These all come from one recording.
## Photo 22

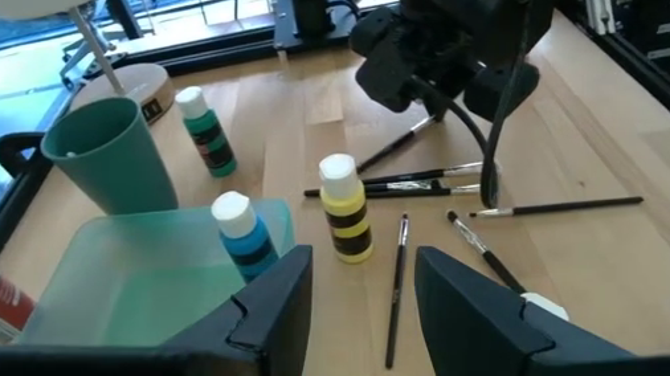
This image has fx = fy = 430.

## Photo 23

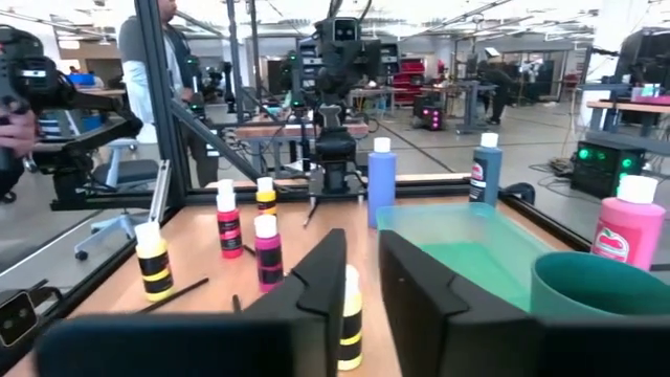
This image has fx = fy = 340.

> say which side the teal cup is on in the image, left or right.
Right.
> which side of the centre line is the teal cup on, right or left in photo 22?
Left.
